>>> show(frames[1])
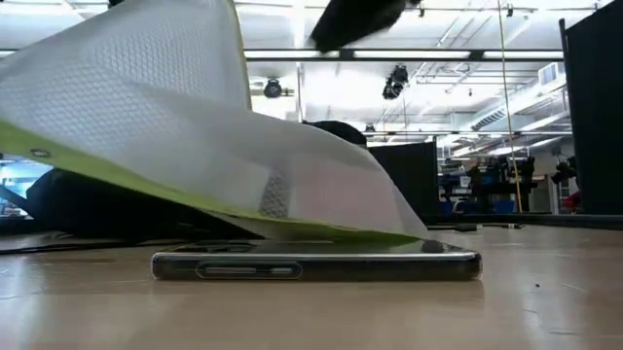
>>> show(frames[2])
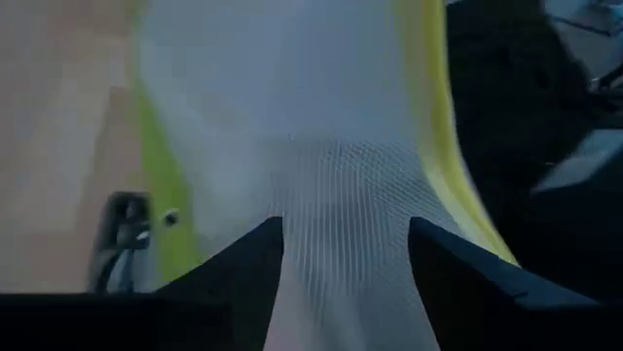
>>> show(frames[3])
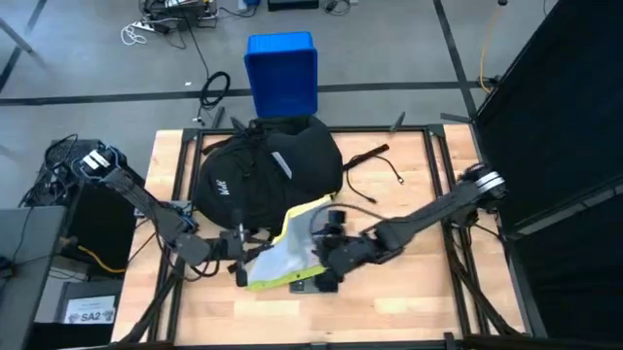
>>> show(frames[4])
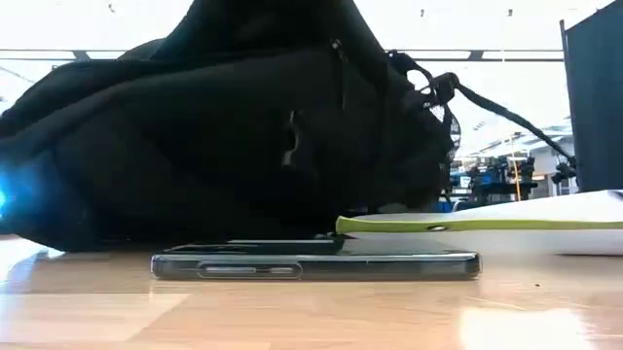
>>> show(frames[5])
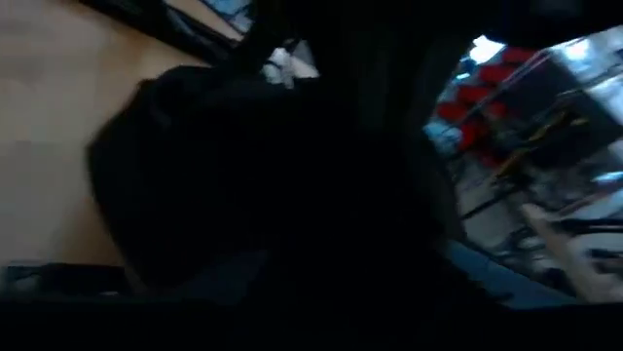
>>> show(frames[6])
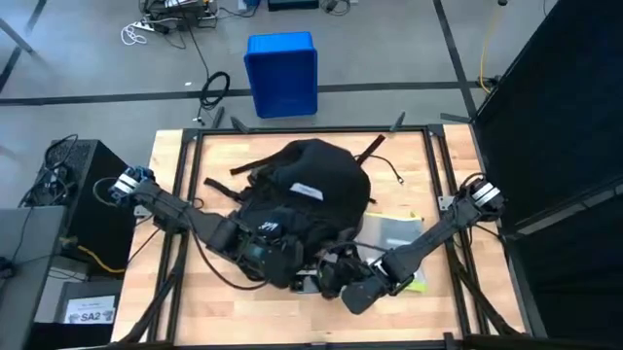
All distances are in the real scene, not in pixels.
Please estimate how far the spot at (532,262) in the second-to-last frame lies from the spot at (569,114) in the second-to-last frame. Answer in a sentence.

I get 120.9 cm.

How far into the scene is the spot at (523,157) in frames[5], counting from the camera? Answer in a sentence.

It's about 205.7 cm away.

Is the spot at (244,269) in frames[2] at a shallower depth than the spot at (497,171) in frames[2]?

yes

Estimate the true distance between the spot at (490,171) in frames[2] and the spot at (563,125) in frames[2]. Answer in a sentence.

I get 11.2 cm.

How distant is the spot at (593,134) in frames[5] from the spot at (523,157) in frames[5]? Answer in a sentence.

That's roughly 36.8 cm.

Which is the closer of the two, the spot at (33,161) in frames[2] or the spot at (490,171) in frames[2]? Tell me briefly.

Should be the spot at (33,161) in frames[2].

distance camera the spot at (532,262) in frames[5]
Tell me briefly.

245.2 cm.

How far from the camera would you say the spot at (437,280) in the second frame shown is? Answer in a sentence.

The spot at (437,280) in the second frame shown sits about 8.5 cm away.

